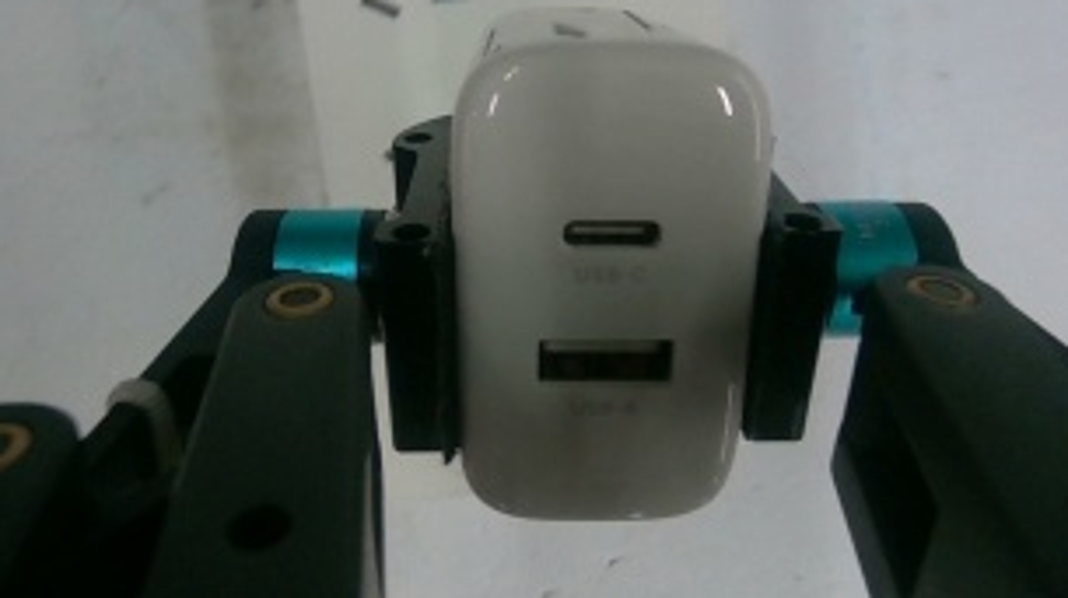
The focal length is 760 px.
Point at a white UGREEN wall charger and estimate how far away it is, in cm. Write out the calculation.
Pixel: (611, 124)
Opposite edges: (456, 265), (754, 265)
Size in pixels = 754 - 456 = 298 px
Real size ~ 3.1 cm
Depth = focal length * real size / size in pixels = 760 * 3.1 / 298 = 7.9 cm
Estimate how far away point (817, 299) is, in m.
0.079
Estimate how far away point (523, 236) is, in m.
0.076
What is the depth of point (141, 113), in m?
0.178
